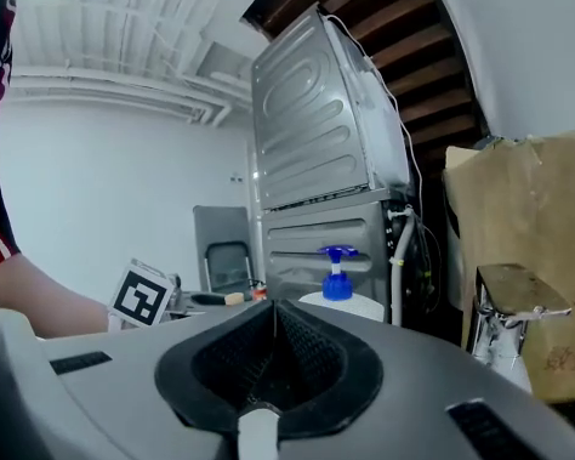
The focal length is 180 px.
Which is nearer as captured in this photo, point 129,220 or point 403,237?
point 403,237

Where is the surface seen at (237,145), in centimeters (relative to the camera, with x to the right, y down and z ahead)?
(-66.9, -111.6, 220.9)

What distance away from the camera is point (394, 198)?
439 mm

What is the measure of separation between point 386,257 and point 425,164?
184.8 centimetres

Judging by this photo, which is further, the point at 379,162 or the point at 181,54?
the point at 181,54

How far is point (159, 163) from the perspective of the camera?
62.76 inches

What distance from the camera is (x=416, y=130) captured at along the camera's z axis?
1417 millimetres

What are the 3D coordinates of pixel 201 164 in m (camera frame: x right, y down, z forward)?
(-0.988, -0.739, 1.899)

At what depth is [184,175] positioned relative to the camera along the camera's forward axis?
176.8 cm

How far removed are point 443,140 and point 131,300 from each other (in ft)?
7.541

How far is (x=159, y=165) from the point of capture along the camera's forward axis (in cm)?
159.3

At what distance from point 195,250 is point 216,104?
1.629 metres

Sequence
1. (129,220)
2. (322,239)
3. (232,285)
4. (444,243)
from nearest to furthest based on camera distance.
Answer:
1. (322,239)
2. (444,243)
3. (129,220)
4. (232,285)

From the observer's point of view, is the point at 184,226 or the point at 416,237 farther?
the point at 184,226

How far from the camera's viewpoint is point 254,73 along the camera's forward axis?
2.423ft

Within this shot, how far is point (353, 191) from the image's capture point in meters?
0.482

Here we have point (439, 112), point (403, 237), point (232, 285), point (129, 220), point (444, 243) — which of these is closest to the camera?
point (403, 237)

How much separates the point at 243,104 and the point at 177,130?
821mm

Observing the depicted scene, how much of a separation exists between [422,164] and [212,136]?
2.458m

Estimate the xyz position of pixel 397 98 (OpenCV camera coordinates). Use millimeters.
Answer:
(951, -1083, 1190)

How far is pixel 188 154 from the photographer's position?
1.795 meters

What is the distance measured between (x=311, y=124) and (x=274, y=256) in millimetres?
513

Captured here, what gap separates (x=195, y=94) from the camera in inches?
55.86
